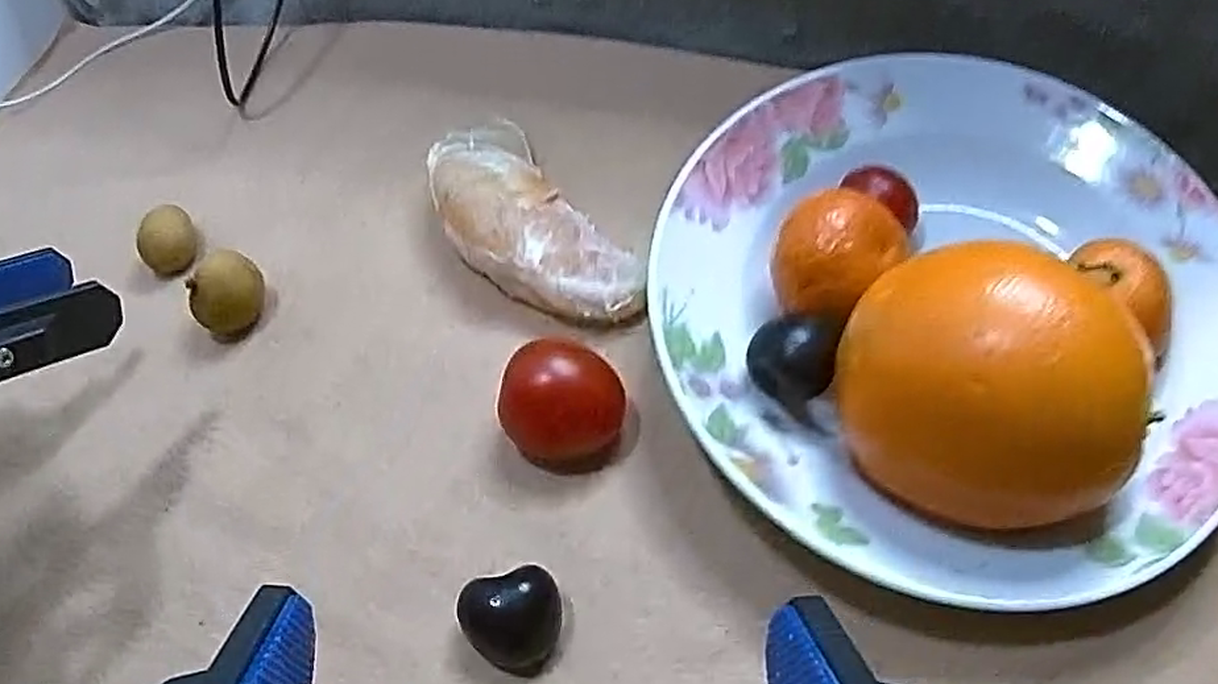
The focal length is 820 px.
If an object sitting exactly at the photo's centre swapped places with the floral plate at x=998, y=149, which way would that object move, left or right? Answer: right
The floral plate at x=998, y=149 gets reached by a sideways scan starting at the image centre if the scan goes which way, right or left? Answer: right
